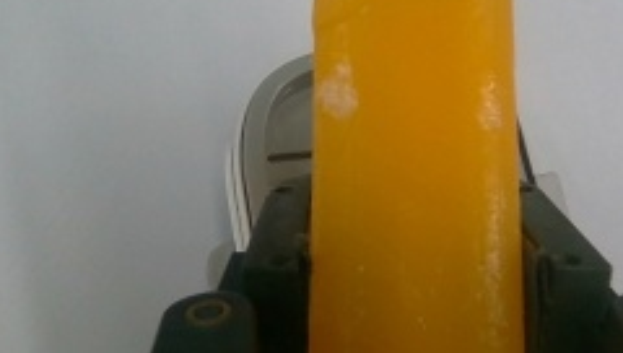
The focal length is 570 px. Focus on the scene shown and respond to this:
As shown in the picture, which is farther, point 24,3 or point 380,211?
point 24,3

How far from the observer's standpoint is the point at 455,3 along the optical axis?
7.8 cm

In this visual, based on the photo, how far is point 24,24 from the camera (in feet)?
0.746

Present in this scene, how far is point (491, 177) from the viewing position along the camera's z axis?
75 millimetres

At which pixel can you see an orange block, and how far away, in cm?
(414,201), 7.5 cm

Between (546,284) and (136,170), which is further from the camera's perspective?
(136,170)

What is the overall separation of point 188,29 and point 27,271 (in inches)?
4.23

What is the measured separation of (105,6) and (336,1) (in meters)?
0.176

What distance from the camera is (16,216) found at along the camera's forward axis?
212 mm

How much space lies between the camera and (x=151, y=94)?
0.221 m

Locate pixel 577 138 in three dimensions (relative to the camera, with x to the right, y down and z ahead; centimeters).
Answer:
(10.7, -1.5, 21.9)

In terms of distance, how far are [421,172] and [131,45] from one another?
179mm

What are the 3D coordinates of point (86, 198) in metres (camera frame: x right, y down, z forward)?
(-0.082, 0.008, 0.213)

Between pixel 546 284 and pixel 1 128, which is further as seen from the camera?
pixel 1 128

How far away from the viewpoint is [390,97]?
7.7 cm

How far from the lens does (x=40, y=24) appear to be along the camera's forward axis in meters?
0.228

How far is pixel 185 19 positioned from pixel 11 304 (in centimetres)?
12.3

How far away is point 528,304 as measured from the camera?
7.6 cm
